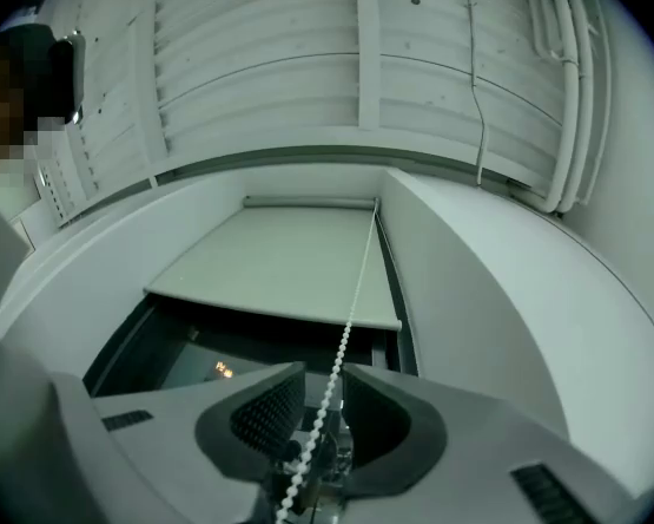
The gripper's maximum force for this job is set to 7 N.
**Who's closer to the camera, the spot at (411, 285) or the blind located at (282, 264)? Use a full sentence.**
Between the spot at (411, 285) and the blind located at (282, 264), the lens is nearest to the spot at (411, 285).

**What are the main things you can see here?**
Roller blind, beaded chain, window, pipes, gripper jaws

**The spot at (357, 146) vs the spot at (352, 296): is the first one farther from the camera? True or false?**
True

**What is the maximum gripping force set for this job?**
The maximum gripping force is set to 7 N.

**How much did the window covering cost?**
Can't tell from the photo

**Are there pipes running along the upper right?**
Yes, there are

